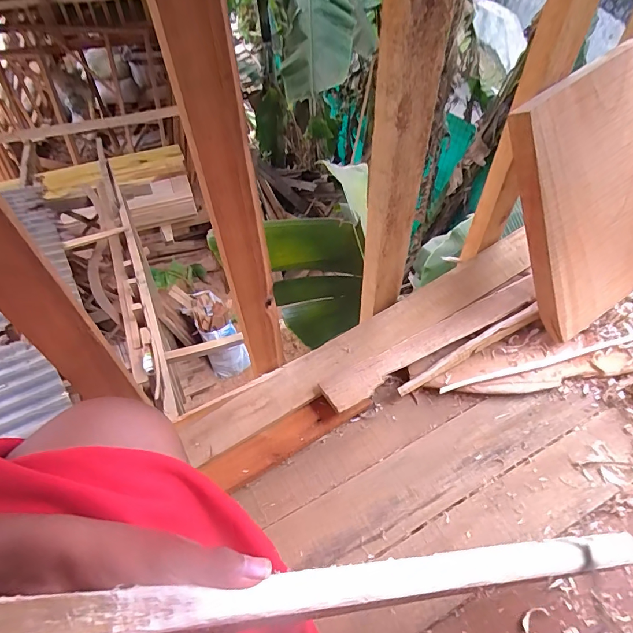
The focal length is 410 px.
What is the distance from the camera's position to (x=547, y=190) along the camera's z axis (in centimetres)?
51.3

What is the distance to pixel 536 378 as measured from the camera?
0.589 meters

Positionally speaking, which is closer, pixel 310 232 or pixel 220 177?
pixel 220 177

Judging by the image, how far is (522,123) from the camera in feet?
1.591

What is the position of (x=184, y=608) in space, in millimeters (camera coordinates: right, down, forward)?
(-78, 172, 223)

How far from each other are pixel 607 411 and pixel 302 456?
42.5 cm

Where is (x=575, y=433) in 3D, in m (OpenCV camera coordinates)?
(0.346, 0.160, 0.554)

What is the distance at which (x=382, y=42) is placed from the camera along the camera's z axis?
15.63 inches

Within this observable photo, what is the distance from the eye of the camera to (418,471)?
20.80 inches

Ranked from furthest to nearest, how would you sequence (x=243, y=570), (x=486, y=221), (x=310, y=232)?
(x=310, y=232) > (x=486, y=221) > (x=243, y=570)

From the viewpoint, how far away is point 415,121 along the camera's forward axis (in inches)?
17.38

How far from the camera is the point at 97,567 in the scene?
0.228 metres

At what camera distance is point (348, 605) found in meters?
0.266

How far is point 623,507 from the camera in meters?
0.489

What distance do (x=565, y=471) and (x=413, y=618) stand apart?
0.874ft

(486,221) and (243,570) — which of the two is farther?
(486,221)

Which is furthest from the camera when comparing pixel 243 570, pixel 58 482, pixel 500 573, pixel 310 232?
pixel 310 232

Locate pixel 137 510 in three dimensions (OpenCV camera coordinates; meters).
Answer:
(-0.145, 0.157, 0.309)

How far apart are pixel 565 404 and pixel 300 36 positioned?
2580mm

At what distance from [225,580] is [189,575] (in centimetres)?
2.3

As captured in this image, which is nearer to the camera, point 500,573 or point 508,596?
point 500,573

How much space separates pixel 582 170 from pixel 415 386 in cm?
33.9

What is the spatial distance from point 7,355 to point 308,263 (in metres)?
1.327
